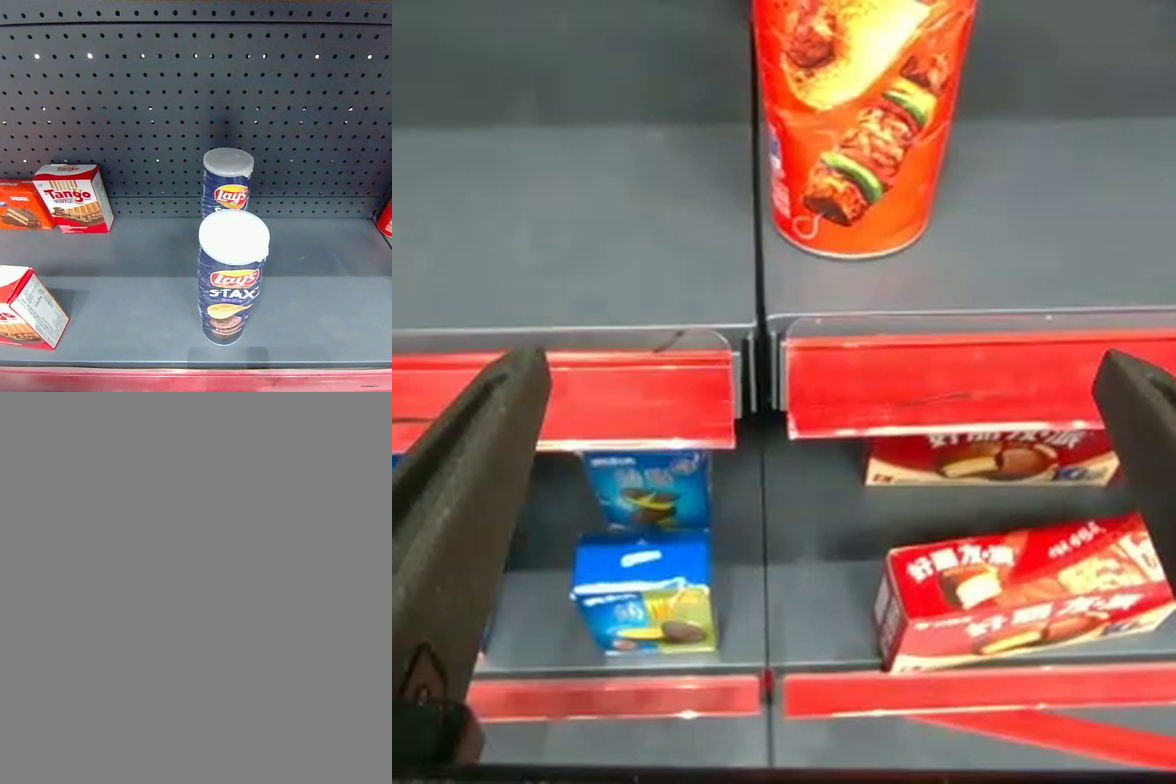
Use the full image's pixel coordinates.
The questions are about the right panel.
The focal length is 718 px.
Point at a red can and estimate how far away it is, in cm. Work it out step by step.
Location: (856, 110)
Endpoints: (767, 129), (948, 129)
Size in the image = 948 - 767 = 181 px
True size: about 6.6 cm
Depth = focal length * true size / size in the image = 718 * 6.6 / 181 = 26.2 cm
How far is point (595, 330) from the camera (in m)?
0.282
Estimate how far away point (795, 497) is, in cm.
67.7
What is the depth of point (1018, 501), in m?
0.672
